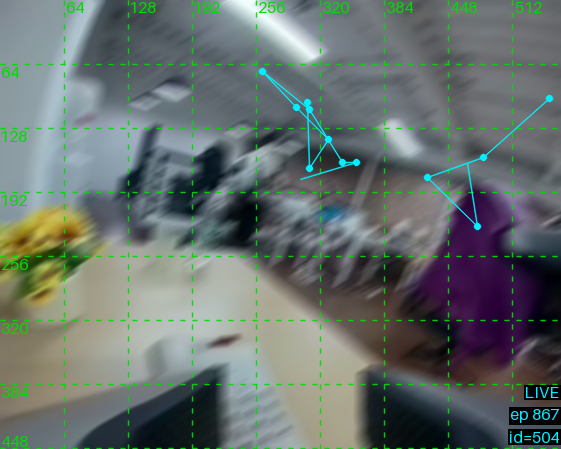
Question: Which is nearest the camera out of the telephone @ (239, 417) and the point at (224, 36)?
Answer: telephone @ (239, 417)

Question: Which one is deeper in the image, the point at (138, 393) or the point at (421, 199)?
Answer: point at (421, 199)

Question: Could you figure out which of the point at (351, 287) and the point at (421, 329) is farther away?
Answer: point at (351, 287)

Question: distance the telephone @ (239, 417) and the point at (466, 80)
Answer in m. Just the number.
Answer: 3.57

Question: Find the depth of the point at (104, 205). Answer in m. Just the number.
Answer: 3.42

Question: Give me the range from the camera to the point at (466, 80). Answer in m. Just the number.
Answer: 2.36

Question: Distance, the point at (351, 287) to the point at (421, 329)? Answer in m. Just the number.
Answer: 1.14

